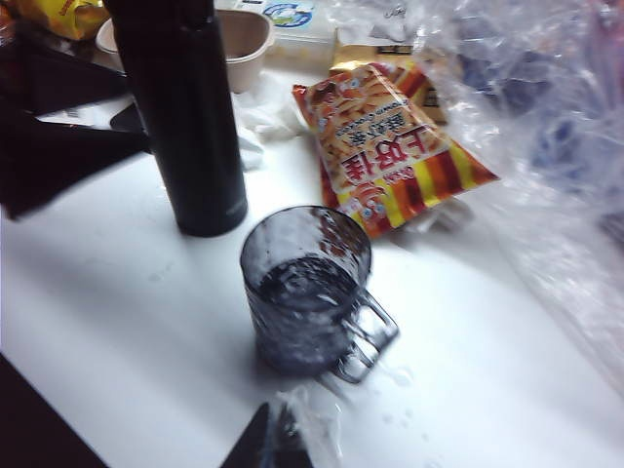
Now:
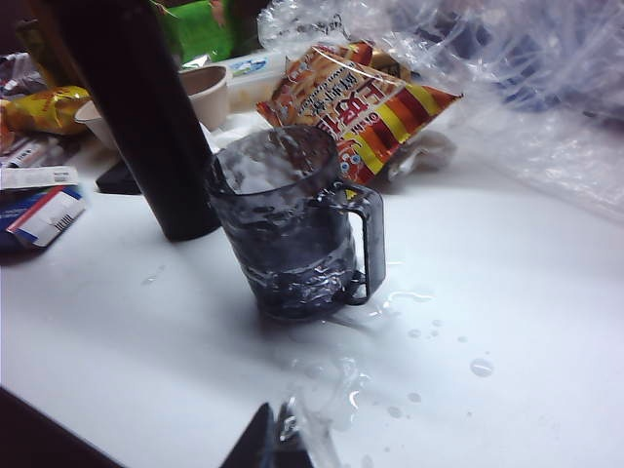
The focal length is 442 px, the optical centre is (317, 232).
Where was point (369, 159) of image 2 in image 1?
[392, 211]
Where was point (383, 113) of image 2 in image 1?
[419, 171]
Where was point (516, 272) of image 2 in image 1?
[488, 383]
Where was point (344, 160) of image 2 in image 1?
[368, 206]
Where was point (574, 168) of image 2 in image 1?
[572, 281]
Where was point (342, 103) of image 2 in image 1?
[383, 145]
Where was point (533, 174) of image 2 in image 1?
[534, 272]
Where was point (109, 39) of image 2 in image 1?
[169, 63]
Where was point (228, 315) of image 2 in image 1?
[228, 345]
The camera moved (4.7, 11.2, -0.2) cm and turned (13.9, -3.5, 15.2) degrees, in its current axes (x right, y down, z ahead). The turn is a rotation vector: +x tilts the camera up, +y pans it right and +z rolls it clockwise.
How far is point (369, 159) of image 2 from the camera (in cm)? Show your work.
Match in image 1: (392, 211)
Lens distortion: small
Corrected for the turn = (392, 211) rotated by (-13.9, 3.5, -15.2) degrees = (427, 295)
Parallax in y = 295 - 159 = 136 px
Pixels from centre = 295 - 232 = 63 px
Depth = (focal length * move down - pixels from centre * move ahead) / parallax = (442 * 11.2 - 63 * (-0.2)) / 136 = (4950.4 - (-12.6)) / 136 = 4963 / 136 = 36.5 cm
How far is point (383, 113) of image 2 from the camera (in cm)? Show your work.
Match in image 1: (419, 171)
Lens distortion: small
Corrected for the turn = (419, 171) rotated by (-13.9, 3.5, -15.2) degrees = (441, 249)
Parallax in y = 249 - 113 = 136 px
Pixels from centre = 249 - 232 = 17 px
Depth = (focal length * move down - pixels from centre * move ahead) / parallax = (442 * 11.2 - 17 * (-0.2)) / 136 = (4950.4 - (-3.4)) / 136 = 4953.8 / 136 = 36.4 cm
